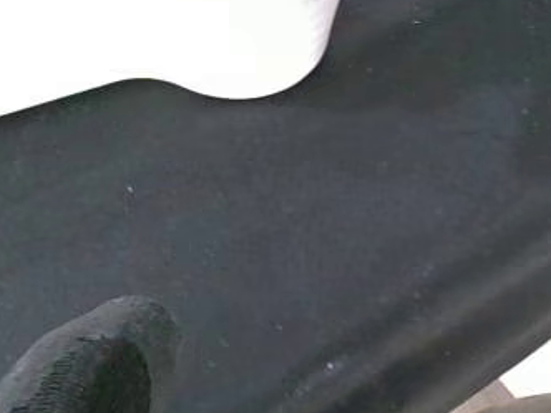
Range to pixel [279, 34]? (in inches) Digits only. 8.7
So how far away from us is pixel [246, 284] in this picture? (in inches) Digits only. 8.1
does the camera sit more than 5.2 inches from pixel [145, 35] yes
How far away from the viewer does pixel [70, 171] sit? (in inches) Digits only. 8.7
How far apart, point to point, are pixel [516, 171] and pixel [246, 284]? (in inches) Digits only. 4.1
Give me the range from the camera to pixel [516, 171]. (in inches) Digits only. 9.2
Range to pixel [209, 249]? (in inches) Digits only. 8.3
